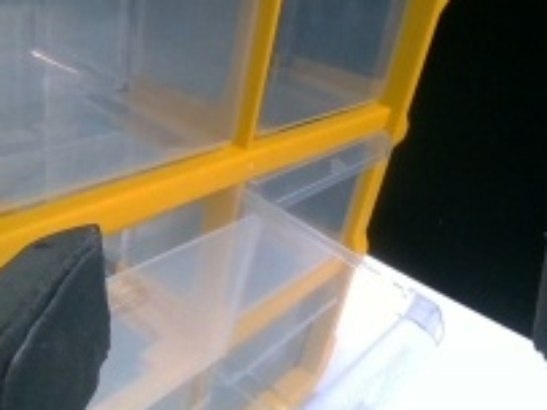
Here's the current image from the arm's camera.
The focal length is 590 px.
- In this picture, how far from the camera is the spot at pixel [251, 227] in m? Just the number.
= 0.218
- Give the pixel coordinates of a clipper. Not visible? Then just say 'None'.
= None
